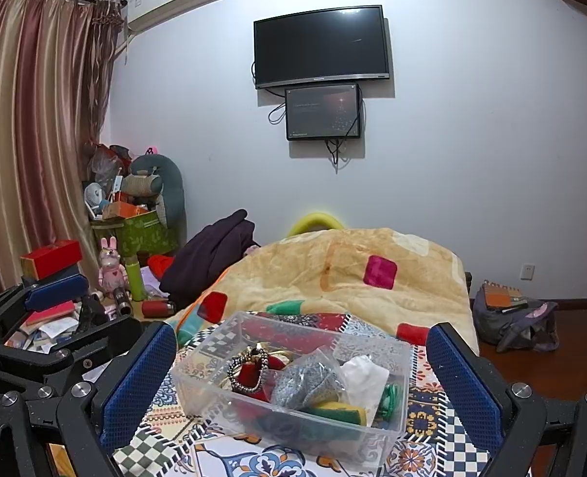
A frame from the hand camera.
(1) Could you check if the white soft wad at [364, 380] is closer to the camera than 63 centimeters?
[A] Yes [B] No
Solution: [A]
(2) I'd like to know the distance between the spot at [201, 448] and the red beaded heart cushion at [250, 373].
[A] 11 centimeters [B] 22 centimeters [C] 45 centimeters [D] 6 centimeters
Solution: [A]
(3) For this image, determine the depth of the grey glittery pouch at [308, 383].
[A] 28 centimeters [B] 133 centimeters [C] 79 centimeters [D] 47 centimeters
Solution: [A]
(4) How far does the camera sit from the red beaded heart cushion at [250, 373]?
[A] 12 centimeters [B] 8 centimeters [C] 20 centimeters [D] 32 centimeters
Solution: [D]
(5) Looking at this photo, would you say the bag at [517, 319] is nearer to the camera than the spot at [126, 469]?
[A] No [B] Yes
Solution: [A]
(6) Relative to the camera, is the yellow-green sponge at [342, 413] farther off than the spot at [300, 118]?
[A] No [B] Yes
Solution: [A]
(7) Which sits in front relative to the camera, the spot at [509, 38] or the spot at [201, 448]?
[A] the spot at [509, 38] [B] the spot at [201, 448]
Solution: [B]
